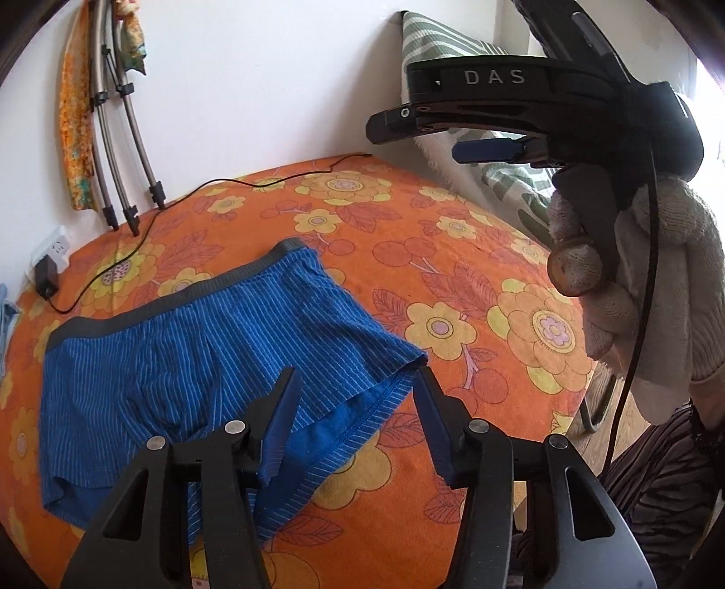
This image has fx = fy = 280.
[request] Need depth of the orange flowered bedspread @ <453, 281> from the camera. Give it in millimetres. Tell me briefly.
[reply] Estimated at 307 mm.
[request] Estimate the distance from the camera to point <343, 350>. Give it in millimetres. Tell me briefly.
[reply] Approximately 221 mm.
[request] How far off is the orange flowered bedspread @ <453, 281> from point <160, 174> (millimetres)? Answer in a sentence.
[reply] That's roughly 538 mm.
